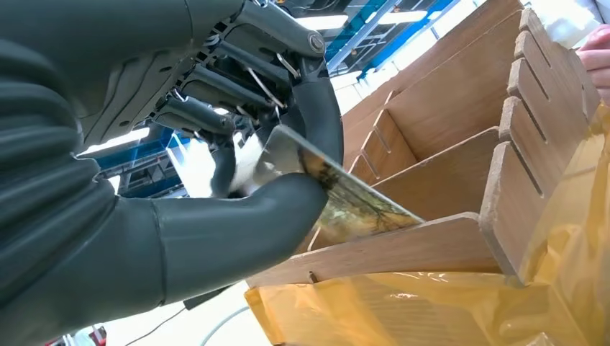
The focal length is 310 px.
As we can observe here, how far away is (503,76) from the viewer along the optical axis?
0.500ft

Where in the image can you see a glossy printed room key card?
(346, 198)
